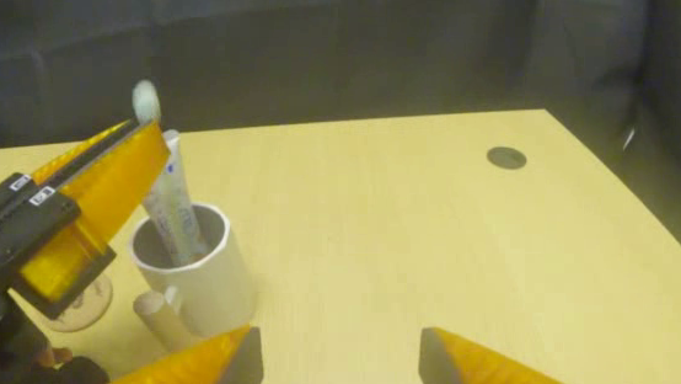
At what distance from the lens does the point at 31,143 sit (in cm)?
73.0

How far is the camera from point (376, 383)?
27.1 centimetres

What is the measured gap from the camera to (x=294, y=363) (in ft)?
0.952

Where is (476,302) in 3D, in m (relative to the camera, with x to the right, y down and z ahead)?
(0.119, 0.113, 0.327)

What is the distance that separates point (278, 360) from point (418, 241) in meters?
0.193

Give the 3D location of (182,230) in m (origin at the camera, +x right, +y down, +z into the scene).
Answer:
(-0.122, 0.036, 0.290)

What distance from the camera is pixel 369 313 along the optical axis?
330mm

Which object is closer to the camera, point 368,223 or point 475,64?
point 368,223

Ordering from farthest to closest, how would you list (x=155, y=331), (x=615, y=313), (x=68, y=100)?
(x=68, y=100) → (x=615, y=313) → (x=155, y=331)

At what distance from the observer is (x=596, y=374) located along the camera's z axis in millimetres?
238

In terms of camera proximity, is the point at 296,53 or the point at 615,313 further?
the point at 296,53

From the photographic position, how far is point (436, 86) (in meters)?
0.668

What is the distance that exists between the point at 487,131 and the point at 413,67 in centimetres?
18.5

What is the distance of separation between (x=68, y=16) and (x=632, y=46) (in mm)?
1127

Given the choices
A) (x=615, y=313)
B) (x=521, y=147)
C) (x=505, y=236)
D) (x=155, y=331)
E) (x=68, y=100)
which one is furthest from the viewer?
(x=68, y=100)

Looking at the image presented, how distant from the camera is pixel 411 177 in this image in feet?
1.613

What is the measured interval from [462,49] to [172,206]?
1.849 ft

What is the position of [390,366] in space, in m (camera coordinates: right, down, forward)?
(0.038, 0.156, 0.284)

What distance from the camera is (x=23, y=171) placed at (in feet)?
1.706

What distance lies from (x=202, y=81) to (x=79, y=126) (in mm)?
326

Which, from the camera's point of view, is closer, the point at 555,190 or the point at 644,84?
the point at 555,190

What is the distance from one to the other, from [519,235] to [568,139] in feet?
0.875

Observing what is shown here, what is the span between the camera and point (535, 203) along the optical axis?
0.427 m
